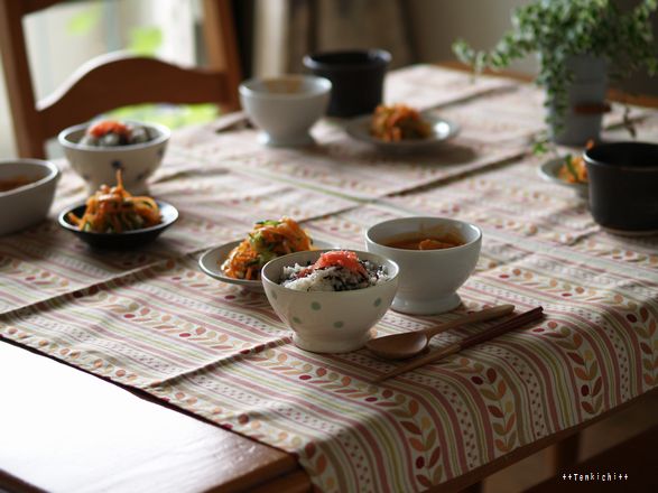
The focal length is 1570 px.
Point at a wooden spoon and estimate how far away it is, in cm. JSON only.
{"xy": [425, 334], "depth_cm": 141.6}
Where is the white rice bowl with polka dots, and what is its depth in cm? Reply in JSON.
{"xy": [329, 303], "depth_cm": 137.5}
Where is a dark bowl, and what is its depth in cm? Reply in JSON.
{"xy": [123, 236], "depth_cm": 164.7}
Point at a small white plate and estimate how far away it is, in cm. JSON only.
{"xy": [223, 252], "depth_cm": 162.3}
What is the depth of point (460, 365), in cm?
138.1
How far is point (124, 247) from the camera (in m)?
1.665
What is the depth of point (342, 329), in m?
1.394
